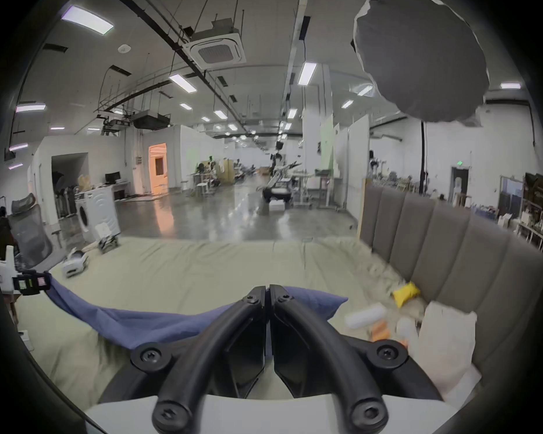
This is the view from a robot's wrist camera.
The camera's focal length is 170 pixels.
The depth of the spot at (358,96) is 5.42m.
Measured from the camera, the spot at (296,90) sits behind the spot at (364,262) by 4.71m.
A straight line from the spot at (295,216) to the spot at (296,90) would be 5.65m long.
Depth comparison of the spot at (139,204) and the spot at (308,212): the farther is the spot at (139,204).
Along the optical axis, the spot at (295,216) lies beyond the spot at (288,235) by 0.82m.
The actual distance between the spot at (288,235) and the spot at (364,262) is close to 1.61m.
